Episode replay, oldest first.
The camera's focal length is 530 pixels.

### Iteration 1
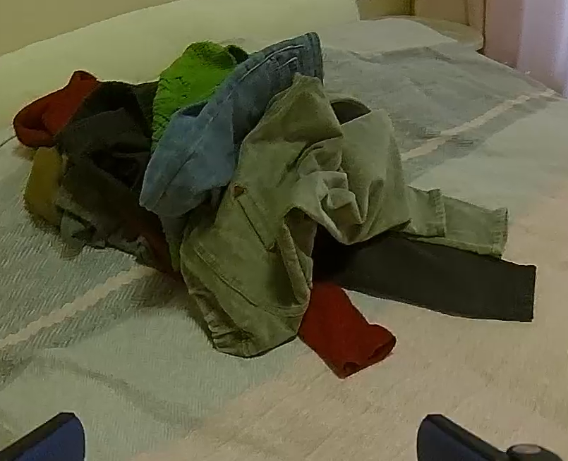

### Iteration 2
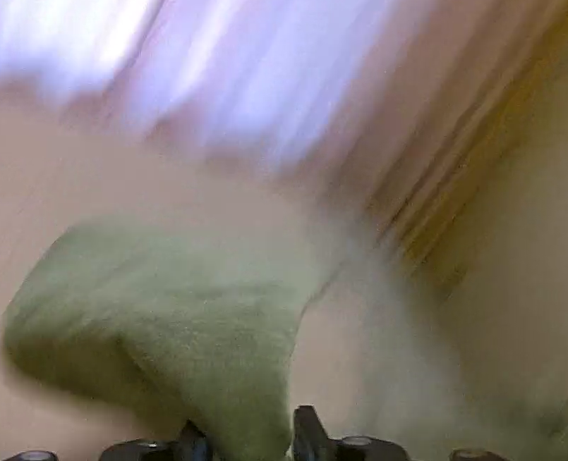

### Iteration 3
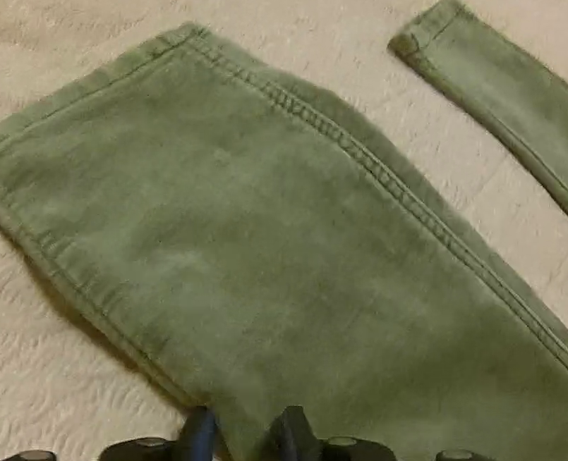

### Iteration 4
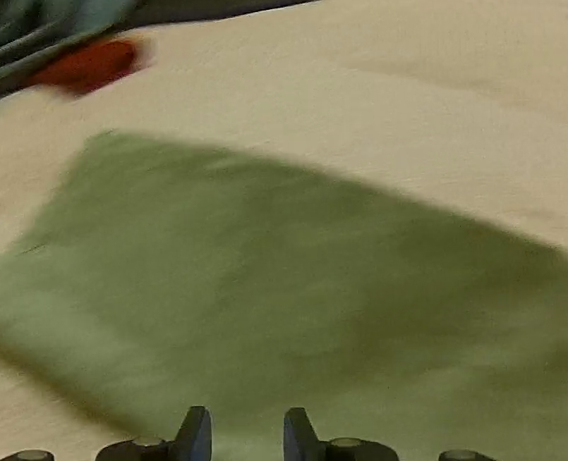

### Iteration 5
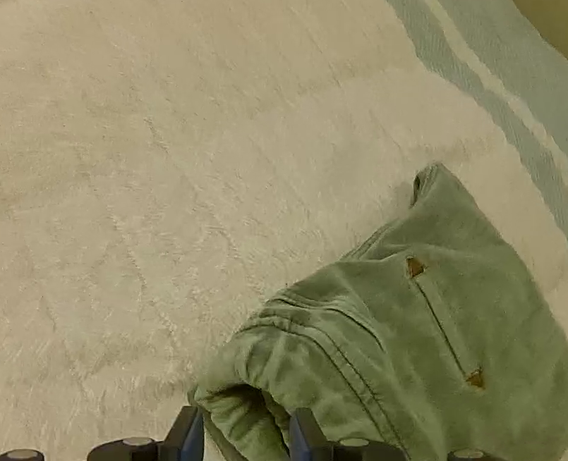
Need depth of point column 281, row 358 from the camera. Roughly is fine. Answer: 274 mm.
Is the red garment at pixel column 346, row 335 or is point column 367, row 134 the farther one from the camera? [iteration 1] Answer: Point column 367, row 134.
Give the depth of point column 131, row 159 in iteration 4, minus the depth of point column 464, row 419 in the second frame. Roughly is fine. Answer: -591 mm.
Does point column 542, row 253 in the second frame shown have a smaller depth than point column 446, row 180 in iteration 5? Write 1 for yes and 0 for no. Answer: 0
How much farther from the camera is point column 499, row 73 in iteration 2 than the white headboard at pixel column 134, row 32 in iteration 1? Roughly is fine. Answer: 296 mm.
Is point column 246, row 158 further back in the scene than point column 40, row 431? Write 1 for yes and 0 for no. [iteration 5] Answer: 1
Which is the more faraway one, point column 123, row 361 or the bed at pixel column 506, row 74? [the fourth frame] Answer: The bed at pixel column 506, row 74.
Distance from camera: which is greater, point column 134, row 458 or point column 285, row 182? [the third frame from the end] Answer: Point column 285, row 182.
